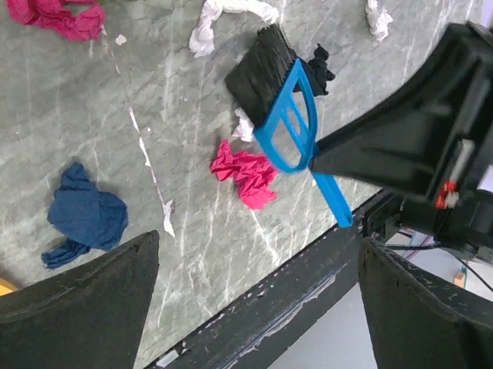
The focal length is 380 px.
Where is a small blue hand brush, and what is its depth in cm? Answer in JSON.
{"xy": [262, 81], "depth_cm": 22.4}
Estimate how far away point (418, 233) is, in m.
0.60
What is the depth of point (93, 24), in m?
0.21
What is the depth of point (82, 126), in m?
0.24
